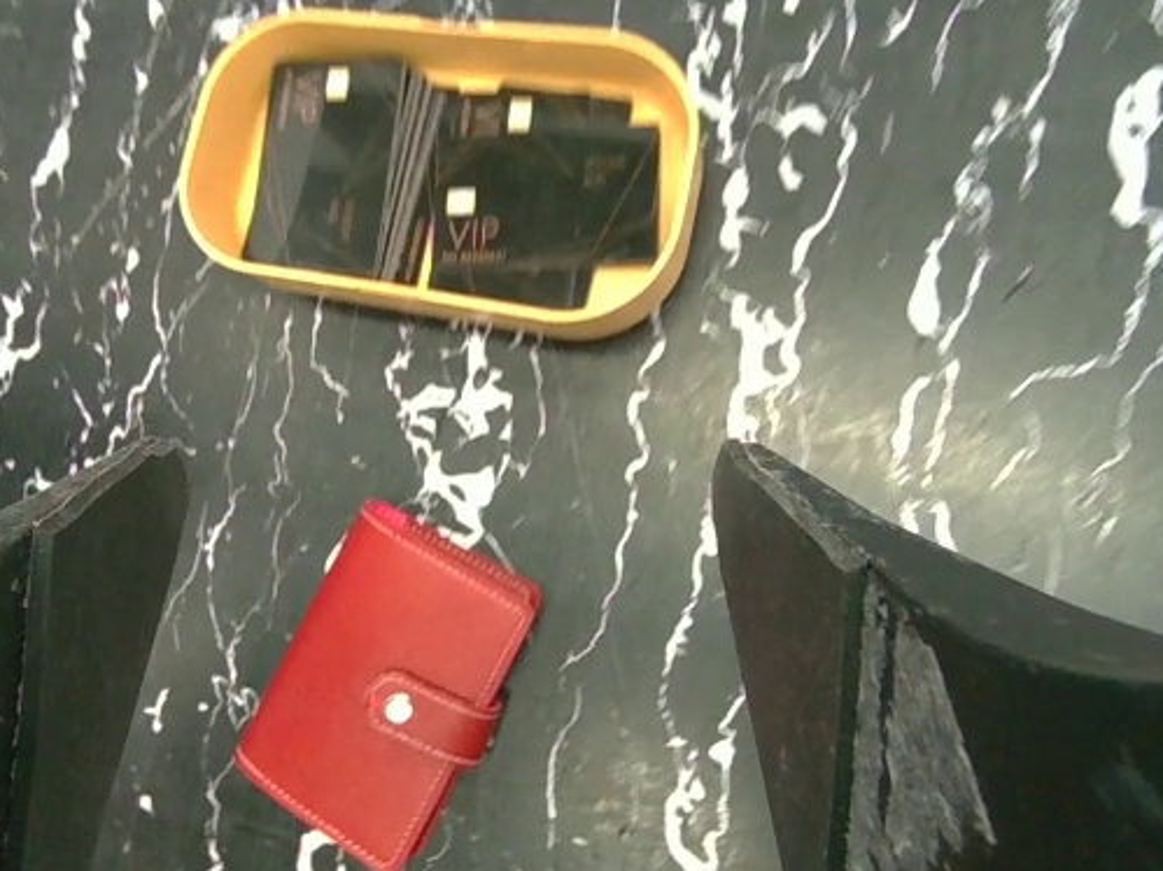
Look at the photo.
### The card holder at pixel [374, 723] — how wide is it in reality? Reply in plain English.
It's about 0.08 m across.

### Please give distance of the card holder at pixel [374, 723] from the tan oval tray at pixel [476, 54]. Reply in plain English.
Looks like 0.24 m.

